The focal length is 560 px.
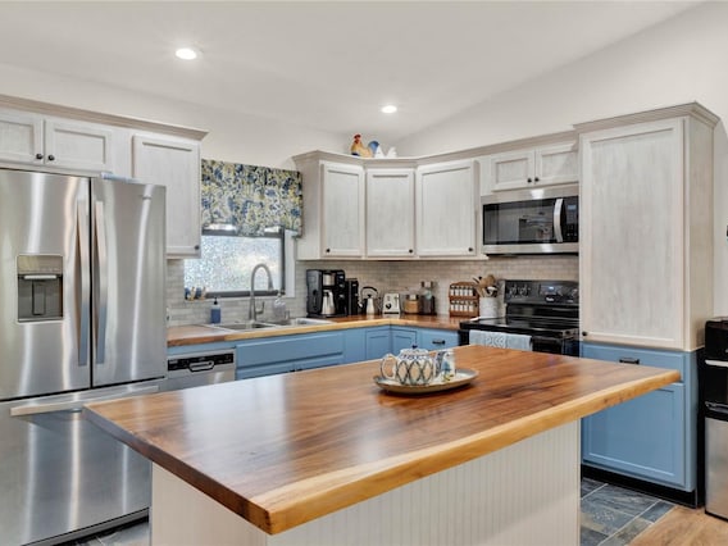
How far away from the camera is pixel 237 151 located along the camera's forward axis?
4257mm

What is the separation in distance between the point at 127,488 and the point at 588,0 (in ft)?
12.2

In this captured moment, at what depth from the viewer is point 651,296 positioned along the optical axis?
3188 millimetres

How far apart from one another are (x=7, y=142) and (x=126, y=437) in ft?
7.74

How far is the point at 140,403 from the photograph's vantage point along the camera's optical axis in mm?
1623

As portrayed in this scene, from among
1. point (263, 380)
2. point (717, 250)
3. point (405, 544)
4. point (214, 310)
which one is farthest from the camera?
point (214, 310)

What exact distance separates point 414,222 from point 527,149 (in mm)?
1110

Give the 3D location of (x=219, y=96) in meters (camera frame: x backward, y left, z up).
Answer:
(-3.98, 1.03, 1.26)

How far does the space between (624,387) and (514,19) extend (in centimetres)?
249

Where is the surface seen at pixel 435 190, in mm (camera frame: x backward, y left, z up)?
(-4531, -580, 673)

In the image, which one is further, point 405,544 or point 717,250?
point 717,250

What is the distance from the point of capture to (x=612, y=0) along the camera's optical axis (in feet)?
10.7

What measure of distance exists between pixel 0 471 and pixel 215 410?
5.41 feet

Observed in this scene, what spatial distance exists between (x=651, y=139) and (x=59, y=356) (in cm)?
334

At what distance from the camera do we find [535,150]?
3.92 meters

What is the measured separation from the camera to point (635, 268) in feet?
10.7

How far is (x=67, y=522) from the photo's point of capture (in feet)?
8.73

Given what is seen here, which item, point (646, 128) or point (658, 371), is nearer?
point (658, 371)

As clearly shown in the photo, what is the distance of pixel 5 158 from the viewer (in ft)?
9.67

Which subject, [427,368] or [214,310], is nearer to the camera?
[427,368]

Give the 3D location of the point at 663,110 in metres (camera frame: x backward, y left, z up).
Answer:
(-3.08, -1.66, 0.90)

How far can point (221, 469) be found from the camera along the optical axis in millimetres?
1085

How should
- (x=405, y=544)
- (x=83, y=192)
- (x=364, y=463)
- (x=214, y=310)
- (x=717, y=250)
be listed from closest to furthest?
(x=364, y=463)
(x=405, y=544)
(x=83, y=192)
(x=717, y=250)
(x=214, y=310)
